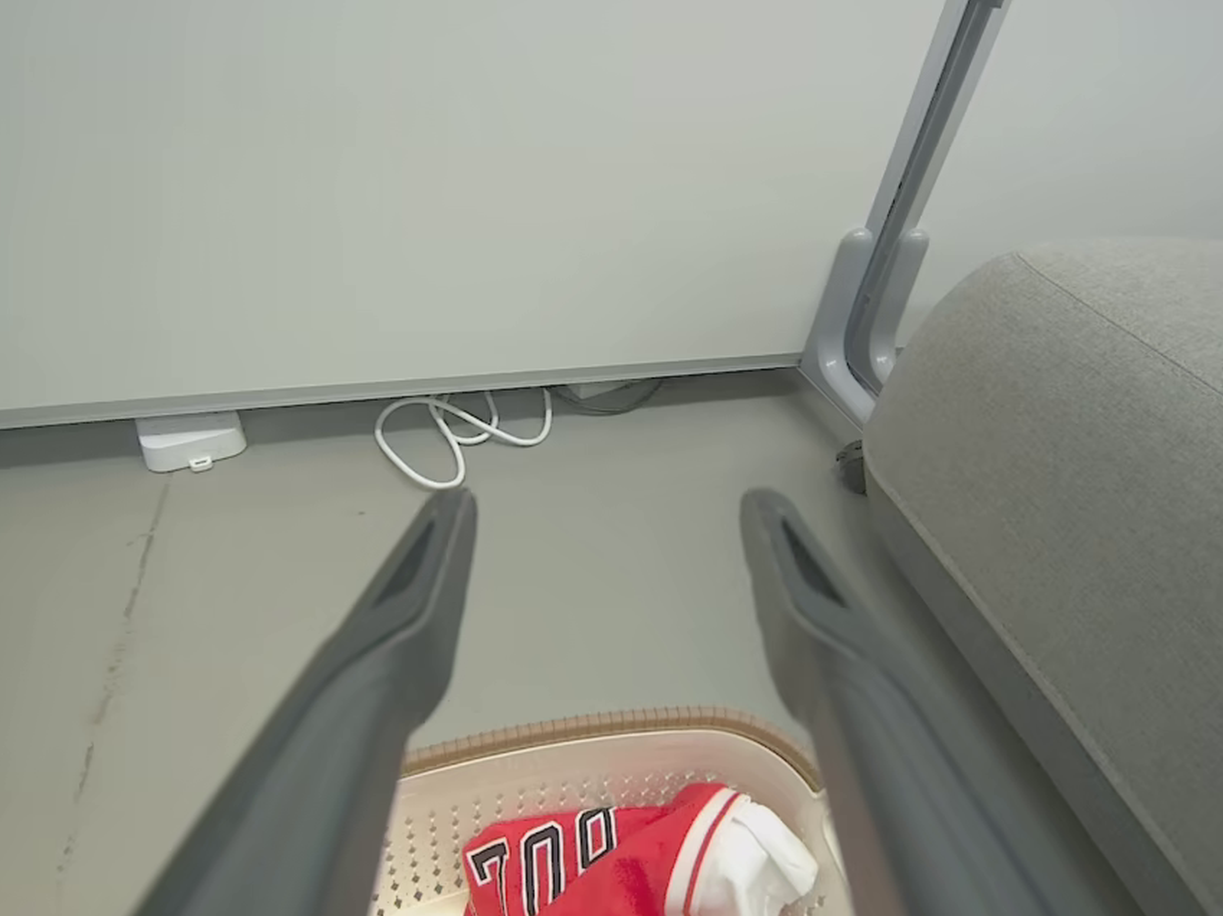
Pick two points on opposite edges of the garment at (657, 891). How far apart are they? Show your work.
Real size ≈ 19.2 cm
Endpoints: (470, 891), (808, 891)
Apparent size = 808 - 470 = 338 px
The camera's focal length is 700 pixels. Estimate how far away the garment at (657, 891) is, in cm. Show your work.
Distance = focal length * real size / apparent size = 700 * 19.2 / 338 = 39.8 cm
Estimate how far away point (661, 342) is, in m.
0.81
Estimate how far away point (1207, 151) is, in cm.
87.5
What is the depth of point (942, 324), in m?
0.58
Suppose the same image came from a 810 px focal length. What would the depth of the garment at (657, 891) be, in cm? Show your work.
Distance = focal length * real size / apparent size = 810 * 19.2 / 338 = 46.0 cm
